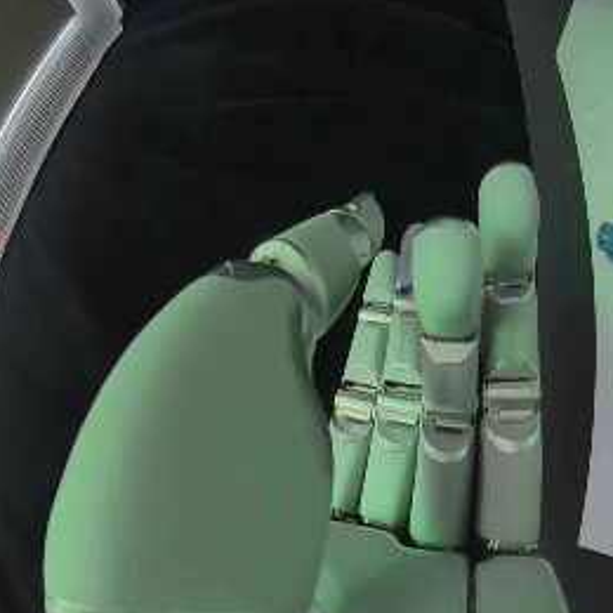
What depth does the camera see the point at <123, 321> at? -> 74.4 centimetres.
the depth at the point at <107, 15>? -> 116.8 centimetres.
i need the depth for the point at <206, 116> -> 86.0 centimetres.
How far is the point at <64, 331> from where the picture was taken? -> 78.2 centimetres.
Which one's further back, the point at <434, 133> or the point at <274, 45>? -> The point at <274, 45>.
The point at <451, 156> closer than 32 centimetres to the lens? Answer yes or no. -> No.
